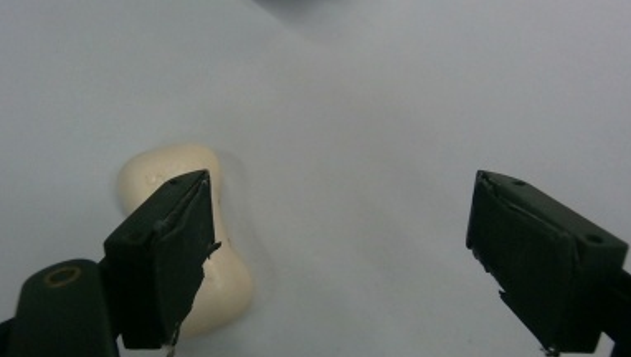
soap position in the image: column 166, row 167
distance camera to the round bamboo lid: not in frame
